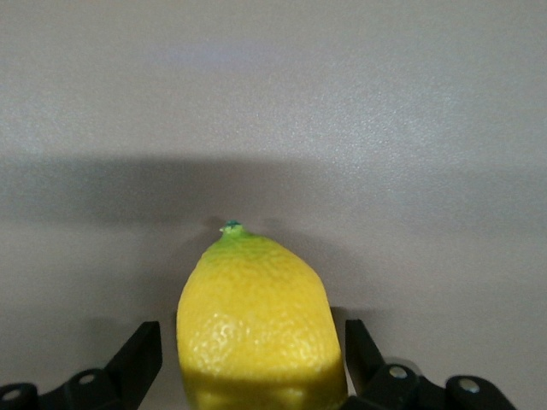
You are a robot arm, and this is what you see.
Distance, please: fingertips to the lemon at (251,316). (Unit: centimeters)
Answer:
about 6.7 centimetres
